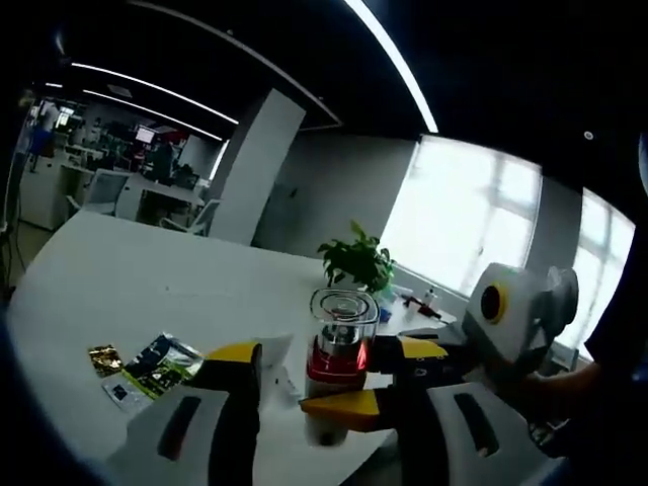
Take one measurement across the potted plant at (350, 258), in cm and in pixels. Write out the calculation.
Actual span: about 35.8 cm
Opposite edges: (335, 239), (377, 292)
Span in the image = sqrt((377 - 335)^2 + (292 - 239)^2) = 68 px
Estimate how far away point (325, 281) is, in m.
1.237
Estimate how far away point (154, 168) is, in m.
2.792
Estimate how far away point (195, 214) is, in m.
2.444
